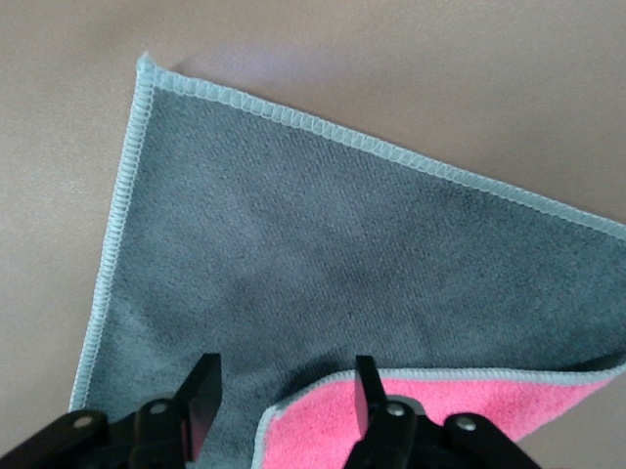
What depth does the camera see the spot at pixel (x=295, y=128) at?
Around 141 mm.
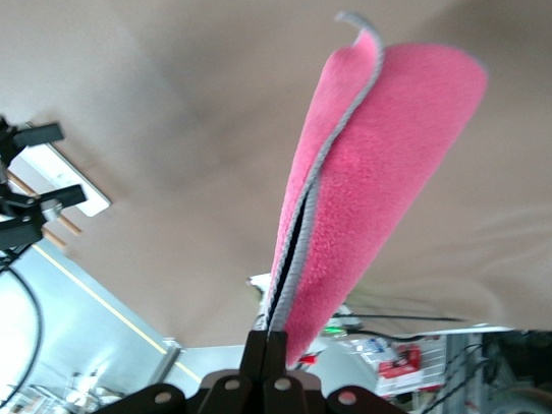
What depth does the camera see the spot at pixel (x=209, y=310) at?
Around 1135 mm.
